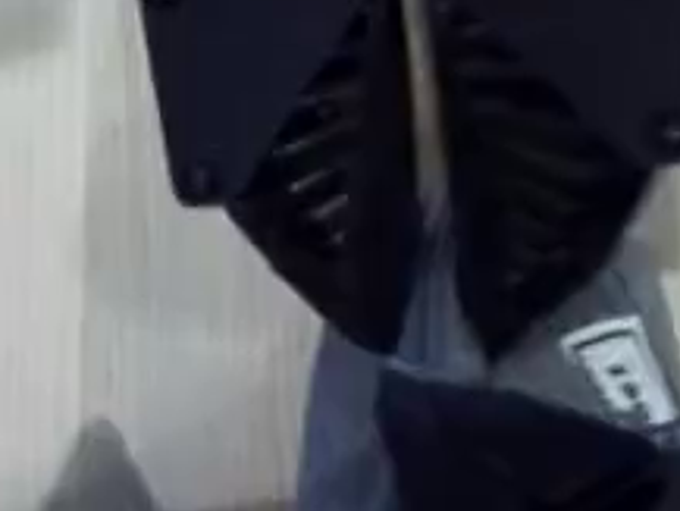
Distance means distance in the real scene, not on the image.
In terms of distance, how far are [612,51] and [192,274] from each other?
152 mm

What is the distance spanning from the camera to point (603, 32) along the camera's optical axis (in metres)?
0.192

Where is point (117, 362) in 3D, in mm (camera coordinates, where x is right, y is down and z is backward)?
(-62, 30, -315)

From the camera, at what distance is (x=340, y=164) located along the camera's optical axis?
212 mm

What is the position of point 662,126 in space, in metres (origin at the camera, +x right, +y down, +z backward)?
(0.049, -0.020, -0.195)

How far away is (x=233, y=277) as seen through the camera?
314mm

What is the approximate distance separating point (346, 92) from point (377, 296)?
4.5 centimetres

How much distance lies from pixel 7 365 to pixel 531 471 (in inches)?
8.13

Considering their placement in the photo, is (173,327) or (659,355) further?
(173,327)

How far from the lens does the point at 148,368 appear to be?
12.33 inches

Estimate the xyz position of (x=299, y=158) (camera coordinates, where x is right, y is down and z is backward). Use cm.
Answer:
(-0.8, -1.8, -21.1)

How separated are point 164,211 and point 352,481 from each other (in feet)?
0.345

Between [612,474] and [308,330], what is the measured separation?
164 millimetres

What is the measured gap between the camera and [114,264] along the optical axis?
319mm

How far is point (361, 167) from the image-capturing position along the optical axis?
0.212m

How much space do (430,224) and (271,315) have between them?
8.7 cm

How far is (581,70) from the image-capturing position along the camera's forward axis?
0.635 ft

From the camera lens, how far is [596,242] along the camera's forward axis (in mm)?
213

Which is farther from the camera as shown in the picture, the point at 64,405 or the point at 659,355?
the point at 64,405

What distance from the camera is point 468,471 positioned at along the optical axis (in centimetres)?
15.4
